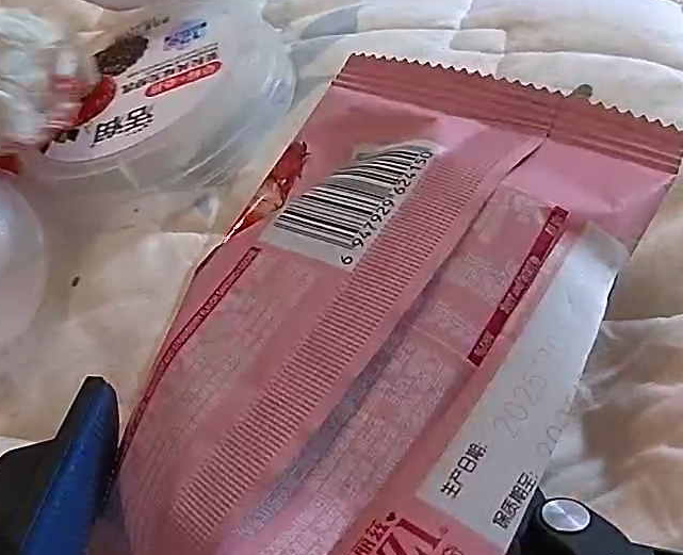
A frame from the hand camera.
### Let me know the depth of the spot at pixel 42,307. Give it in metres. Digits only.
0.166

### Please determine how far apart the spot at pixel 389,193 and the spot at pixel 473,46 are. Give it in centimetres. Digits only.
10.0

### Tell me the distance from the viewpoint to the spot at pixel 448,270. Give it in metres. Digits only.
0.093

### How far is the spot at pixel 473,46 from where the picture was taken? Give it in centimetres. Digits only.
18.5

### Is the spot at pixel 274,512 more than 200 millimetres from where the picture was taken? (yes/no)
no

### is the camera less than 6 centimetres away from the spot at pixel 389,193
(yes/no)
no

